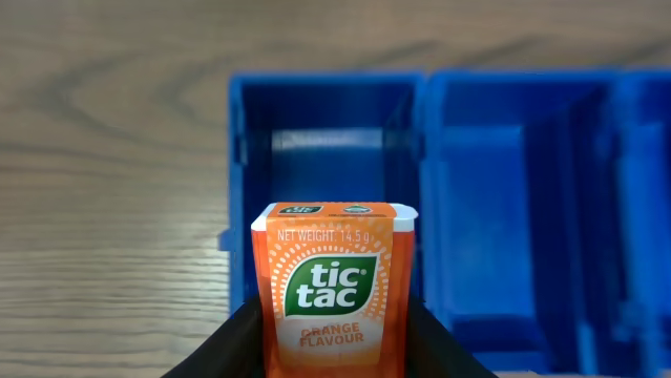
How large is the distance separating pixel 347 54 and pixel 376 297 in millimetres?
216

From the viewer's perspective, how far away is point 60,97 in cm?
24.4

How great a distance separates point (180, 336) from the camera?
230mm

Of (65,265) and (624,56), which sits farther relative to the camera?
(624,56)

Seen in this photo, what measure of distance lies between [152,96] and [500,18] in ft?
0.881

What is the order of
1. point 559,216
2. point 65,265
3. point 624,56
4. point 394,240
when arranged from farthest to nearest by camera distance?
point 624,56 → point 65,265 → point 559,216 → point 394,240

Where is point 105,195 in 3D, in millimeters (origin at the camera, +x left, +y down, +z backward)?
(165, 5, -238)

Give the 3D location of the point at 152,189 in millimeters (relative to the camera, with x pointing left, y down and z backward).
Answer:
(131, 0, -240)

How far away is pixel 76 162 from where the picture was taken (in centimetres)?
24.0

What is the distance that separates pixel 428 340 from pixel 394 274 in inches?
0.61

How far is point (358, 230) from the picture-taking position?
7.6 centimetres

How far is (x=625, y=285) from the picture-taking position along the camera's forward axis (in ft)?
0.548

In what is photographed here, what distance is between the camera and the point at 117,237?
0.236 meters

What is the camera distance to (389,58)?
0.255m

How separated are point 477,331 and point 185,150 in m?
0.239

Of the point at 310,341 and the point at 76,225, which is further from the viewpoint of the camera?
the point at 76,225

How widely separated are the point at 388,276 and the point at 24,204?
282 mm

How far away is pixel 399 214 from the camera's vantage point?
79mm

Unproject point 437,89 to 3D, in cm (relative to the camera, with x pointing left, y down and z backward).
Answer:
(-5.0, -4.9, -16.8)

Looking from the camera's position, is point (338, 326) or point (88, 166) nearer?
point (338, 326)

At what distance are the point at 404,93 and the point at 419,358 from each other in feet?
0.473

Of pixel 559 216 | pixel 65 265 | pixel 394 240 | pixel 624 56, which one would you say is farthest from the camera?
pixel 624 56

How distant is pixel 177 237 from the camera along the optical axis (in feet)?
0.778
